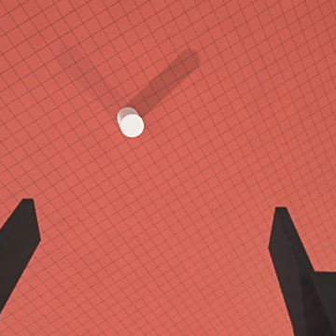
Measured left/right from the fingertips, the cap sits 26 millimetres to the left.
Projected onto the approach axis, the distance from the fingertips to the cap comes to 118 millimetres.
